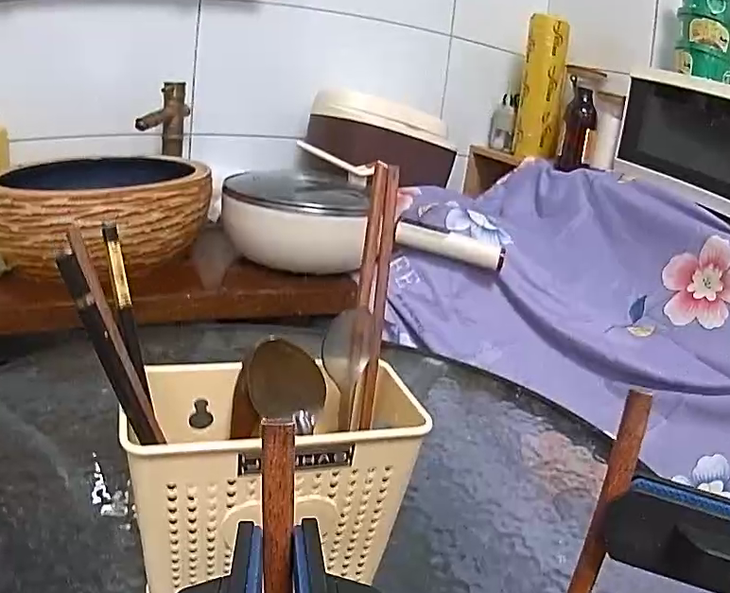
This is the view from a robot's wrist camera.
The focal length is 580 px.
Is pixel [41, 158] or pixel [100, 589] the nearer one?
pixel [100, 589]
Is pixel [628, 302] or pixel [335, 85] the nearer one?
pixel [628, 302]
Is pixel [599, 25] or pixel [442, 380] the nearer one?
pixel [442, 380]
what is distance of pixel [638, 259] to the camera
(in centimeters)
96.9
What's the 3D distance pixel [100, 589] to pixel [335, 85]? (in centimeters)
114.3
